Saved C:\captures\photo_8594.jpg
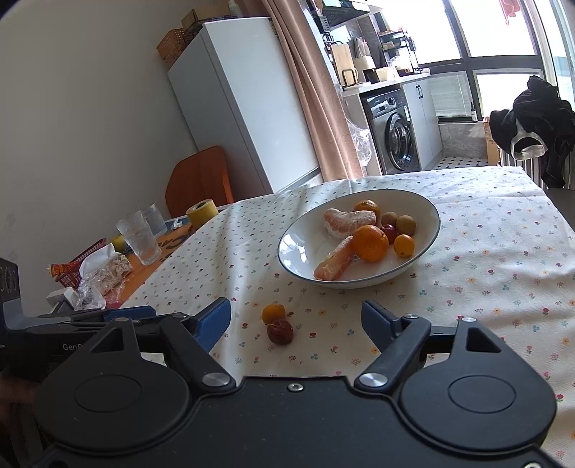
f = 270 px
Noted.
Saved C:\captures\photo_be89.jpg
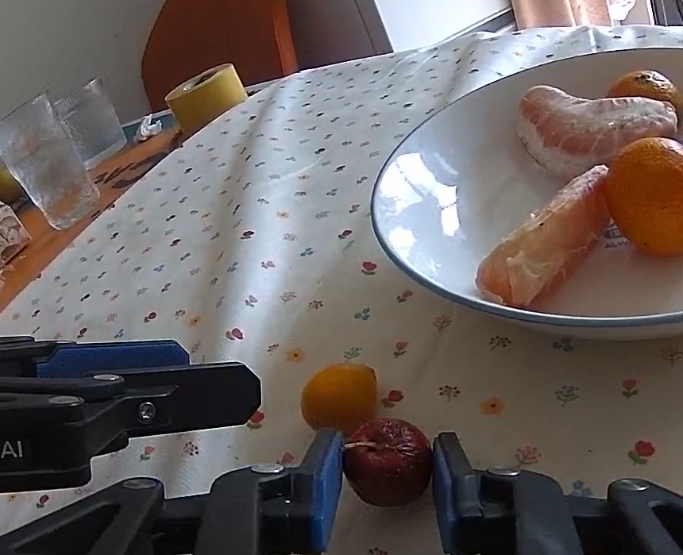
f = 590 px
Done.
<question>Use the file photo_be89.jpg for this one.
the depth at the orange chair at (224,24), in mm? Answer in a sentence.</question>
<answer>The z-distance from the camera to the orange chair at (224,24) is 1159 millimetres.</answer>
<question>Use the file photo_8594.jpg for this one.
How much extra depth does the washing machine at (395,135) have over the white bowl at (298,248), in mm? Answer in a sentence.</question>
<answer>Subtracting the depth of the white bowl at (298,248) from that of the washing machine at (395,135) gives 1396 millimetres.</answer>
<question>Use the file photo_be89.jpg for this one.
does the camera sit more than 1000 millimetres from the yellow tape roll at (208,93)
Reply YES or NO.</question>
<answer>NO</answer>
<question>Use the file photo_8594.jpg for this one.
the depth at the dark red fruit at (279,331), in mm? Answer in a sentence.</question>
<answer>The z-distance from the camera to the dark red fruit at (279,331) is 246 millimetres.</answer>
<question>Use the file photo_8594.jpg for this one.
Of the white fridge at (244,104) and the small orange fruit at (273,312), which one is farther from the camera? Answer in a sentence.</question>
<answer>For the small orange fruit at (273,312) versus the white fridge at (244,104), the deeper object is the white fridge.</answer>
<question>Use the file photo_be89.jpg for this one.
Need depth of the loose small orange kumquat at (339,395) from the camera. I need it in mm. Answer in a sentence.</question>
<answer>Relative to the camera, the loose small orange kumquat at (339,395) sits at a depth of 192 millimetres.</answer>
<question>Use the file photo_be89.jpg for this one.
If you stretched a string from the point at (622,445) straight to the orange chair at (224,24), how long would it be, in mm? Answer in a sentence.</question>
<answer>Between the point at (622,445) and the orange chair at (224,24), the distance is 1211 millimetres.</answer>
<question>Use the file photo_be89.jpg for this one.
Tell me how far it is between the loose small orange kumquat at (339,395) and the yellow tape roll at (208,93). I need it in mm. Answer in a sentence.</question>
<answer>The actual distance between the loose small orange kumquat at (339,395) and the yellow tape roll at (208,93) is close to 460 millimetres.</answer>
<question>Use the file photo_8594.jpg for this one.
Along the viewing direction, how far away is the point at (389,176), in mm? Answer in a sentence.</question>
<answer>Relative to the camera, the point at (389,176) sits at a depth of 525 millimetres.</answer>
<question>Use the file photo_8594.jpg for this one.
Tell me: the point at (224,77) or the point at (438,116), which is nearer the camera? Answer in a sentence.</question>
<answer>Comparing how far the point at (224,77) and the point at (438,116) are from the camera, the nearer is the point at (224,77).</answer>
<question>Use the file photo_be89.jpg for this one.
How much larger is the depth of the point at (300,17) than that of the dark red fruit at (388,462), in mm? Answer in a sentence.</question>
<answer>Along the depth axis, the point at (300,17) lies beyond the dark red fruit at (388,462) by 1036 millimetres.</answer>
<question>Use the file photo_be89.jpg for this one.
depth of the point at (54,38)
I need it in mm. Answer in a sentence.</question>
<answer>Seen from the camera, the point at (54,38) lies at a depth of 1174 millimetres.</answer>
